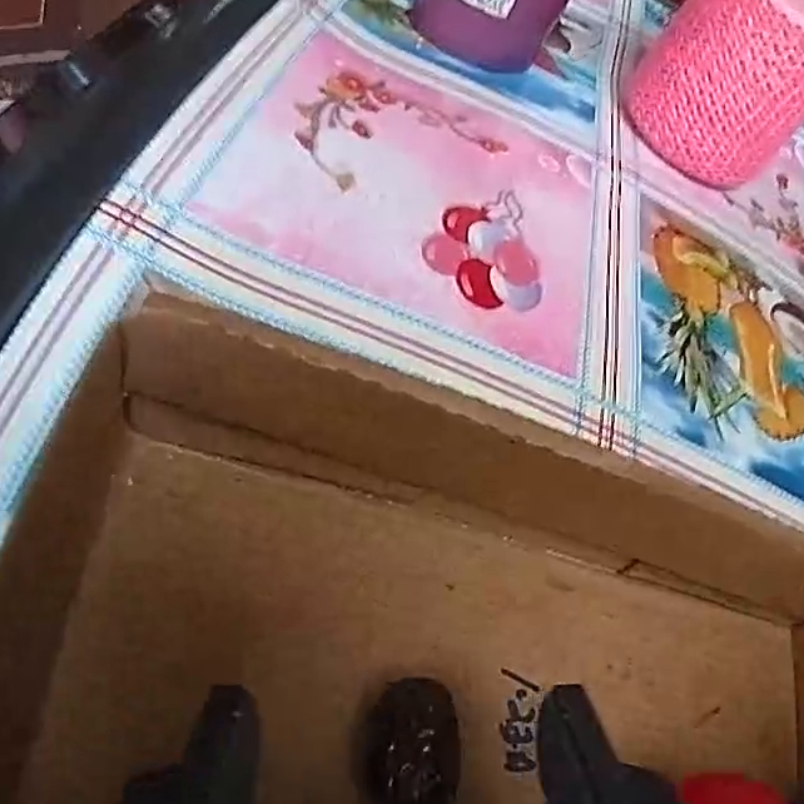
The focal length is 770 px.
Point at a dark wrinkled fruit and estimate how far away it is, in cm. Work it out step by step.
Position in the image: (413, 724)
Opposite edges: (363, 749), (460, 749)
Span in the image = 460 - 363 = 97 px
Physical span ≈ 1.9 cm
Depth = focal length · physical span / span in the image = 770 · 1.9 / 97 = 15.1 cm
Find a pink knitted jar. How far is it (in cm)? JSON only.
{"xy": [740, 69], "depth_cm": 26.3}
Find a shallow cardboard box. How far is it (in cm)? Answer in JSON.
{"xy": [274, 515], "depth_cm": 16.3}
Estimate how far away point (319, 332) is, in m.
0.194
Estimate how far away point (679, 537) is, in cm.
17.4
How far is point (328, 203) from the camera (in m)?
0.220
